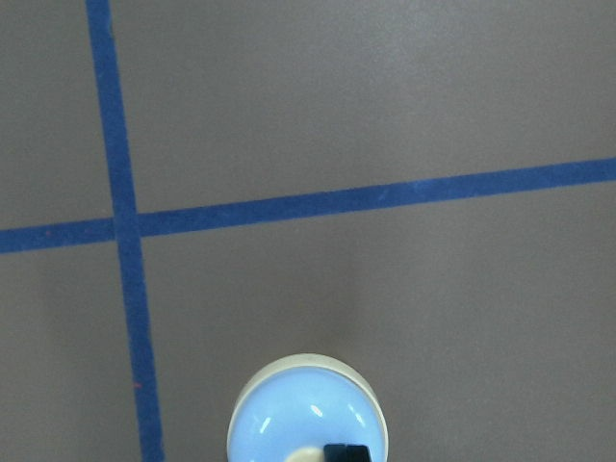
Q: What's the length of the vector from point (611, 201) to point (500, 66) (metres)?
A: 0.080 m.
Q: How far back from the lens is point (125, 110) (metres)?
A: 0.202 m.
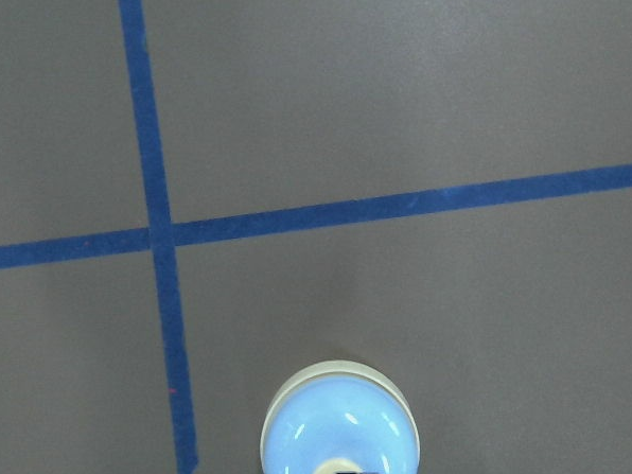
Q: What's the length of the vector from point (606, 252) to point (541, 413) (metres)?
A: 0.074 m.
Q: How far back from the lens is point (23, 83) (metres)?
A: 0.219 m.
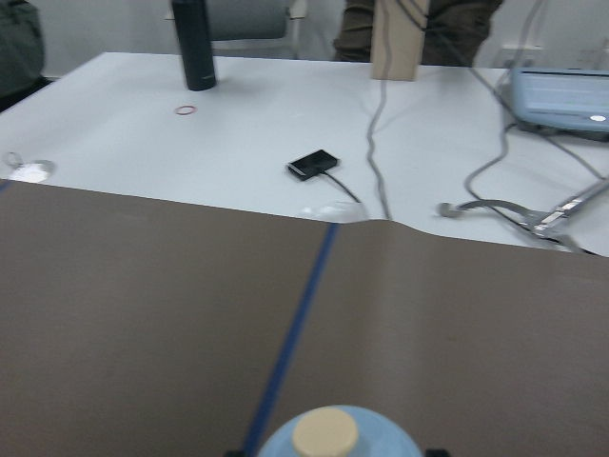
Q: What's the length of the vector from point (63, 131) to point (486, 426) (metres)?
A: 0.749 m.
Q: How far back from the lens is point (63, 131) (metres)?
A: 0.737 m.
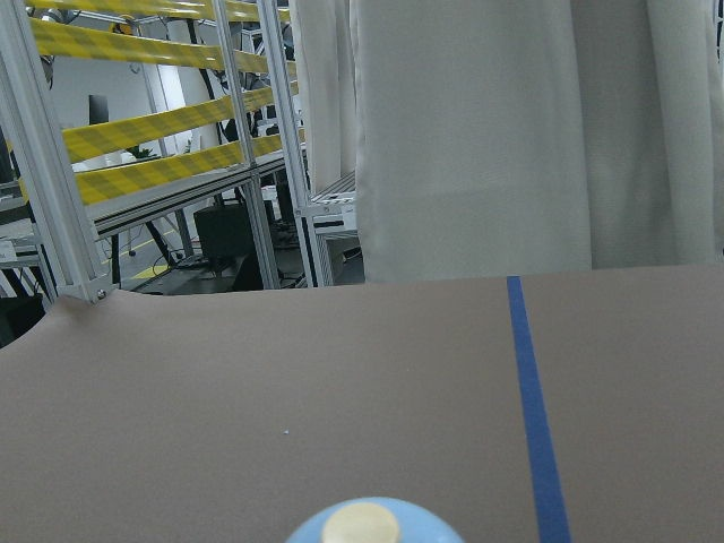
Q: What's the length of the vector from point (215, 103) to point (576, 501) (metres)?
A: 2.113 m.
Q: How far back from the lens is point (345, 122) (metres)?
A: 1.414 m.
